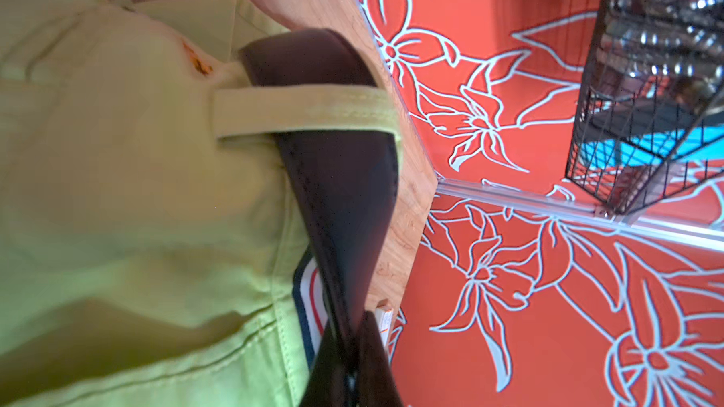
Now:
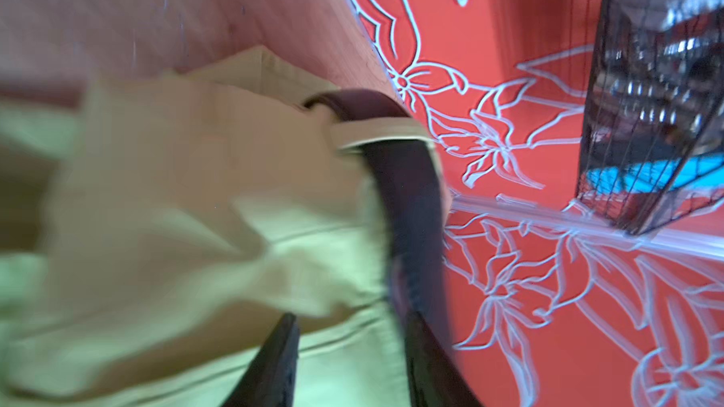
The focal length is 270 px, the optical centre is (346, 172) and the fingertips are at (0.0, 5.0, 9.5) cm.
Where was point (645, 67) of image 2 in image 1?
[664, 9]
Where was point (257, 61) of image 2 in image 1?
[230, 6]
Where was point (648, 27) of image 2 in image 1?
out of view
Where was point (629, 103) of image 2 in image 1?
[640, 56]
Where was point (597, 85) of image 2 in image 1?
[607, 36]
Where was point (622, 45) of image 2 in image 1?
out of view
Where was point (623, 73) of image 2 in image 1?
[639, 18]
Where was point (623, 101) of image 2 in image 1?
[634, 54]
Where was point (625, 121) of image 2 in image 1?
[630, 86]
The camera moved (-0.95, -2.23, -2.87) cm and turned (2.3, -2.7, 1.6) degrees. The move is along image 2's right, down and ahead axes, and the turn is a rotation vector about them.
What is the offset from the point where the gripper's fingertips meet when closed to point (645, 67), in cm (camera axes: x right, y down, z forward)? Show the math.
In image 1: (664, 9)
Lens distortion: small
Without the rotation = (664, 9) rotated by (-2.3, 2.7, -1.6) degrees = (683, 5)
Disparity in y = 5 - 67 = -62 px
Pixels from centre = 5 - 172 = -167 px
Depth = (focal length * move down - pixels from centre * move ahead) / disparity = (270 * (-2.23) - (-167) * (-2.87)) / (-62) = (-602.1 - 479.29) / (-62) = -1081.39 / (-62) = 17.4 cm
Right of the camera ≈ 19.4 cm
Down from the camera ≈ -6.4 cm
Offset = (right, down, depth) - fingertips = (19.4, -6.4, 17.4) - (0.0, 5.0, 9.5) = (19.4, -11.4, 7.9) cm
Between the fingers? no
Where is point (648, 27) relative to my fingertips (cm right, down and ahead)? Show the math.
In image 1: out of view, so can't triangulate
Depth by eye ≈ 16.1 cm
Right of the camera ≈ 18.2 cm
Down from the camera ≈ -8.2 cm
Offset = (right, down, depth) - fingertips = (18.2, -8.2, 16.1) - (0.0, 5.0, 9.5) = (18.2, -13.2, 6.6) cm
Between the fingers? no
